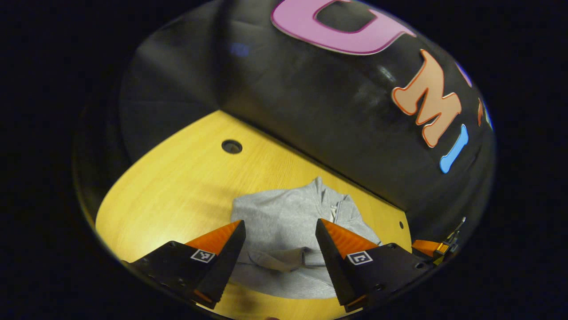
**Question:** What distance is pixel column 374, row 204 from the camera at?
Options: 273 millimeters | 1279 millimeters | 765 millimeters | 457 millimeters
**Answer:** 457 millimeters

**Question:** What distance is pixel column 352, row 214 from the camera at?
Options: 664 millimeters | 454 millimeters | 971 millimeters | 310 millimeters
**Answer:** 310 millimeters

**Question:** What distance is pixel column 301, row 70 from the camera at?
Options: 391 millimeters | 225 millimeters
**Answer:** 225 millimeters

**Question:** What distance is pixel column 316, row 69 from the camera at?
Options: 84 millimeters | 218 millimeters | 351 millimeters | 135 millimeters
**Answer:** 218 millimeters

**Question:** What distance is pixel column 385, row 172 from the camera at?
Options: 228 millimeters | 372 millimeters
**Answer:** 372 millimeters

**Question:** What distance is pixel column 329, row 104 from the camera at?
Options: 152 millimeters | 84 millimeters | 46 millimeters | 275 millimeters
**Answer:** 275 millimeters

